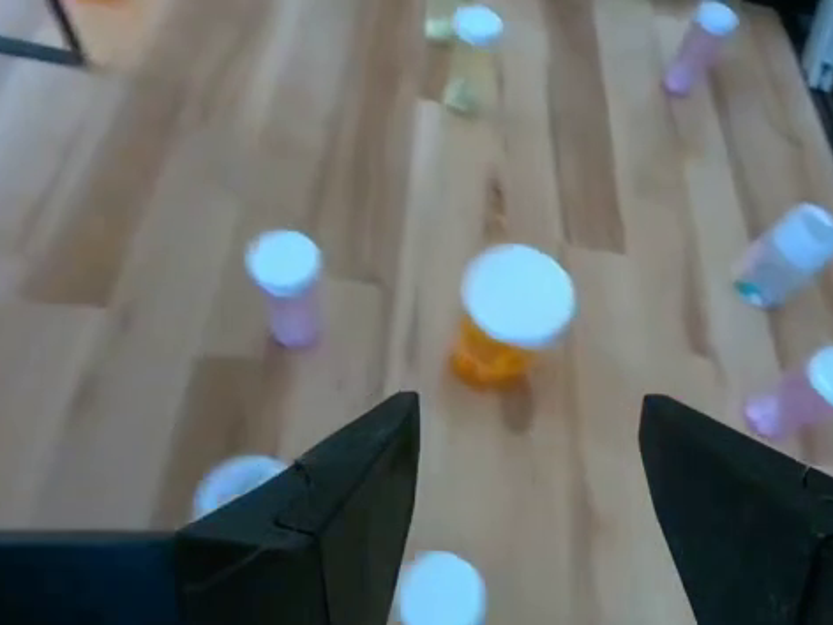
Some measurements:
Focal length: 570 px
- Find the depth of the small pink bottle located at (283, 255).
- Around 22.4 centimetres.
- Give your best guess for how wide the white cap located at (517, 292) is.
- Around 4.7 centimetres.
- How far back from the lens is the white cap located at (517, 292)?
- Around 23.3 centimetres.
